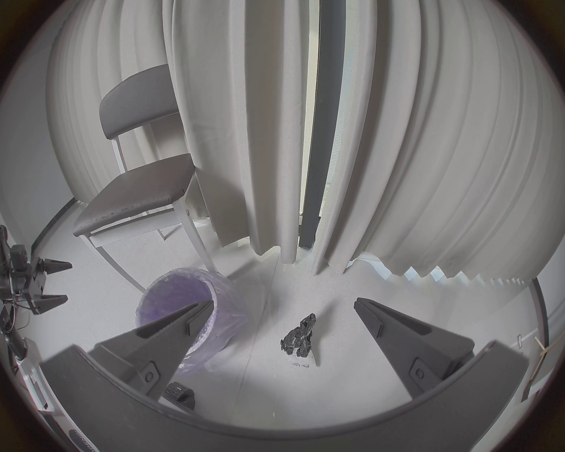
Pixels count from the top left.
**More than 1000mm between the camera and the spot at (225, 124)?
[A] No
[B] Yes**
A

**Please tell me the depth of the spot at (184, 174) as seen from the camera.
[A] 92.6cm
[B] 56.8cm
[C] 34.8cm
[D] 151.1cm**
C

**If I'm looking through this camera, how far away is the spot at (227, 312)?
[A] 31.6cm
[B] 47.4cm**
A

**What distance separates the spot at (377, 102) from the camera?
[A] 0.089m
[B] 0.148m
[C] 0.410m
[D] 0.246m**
D

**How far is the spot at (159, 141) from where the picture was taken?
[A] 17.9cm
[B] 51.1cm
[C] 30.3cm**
B

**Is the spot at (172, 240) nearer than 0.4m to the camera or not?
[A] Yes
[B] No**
B

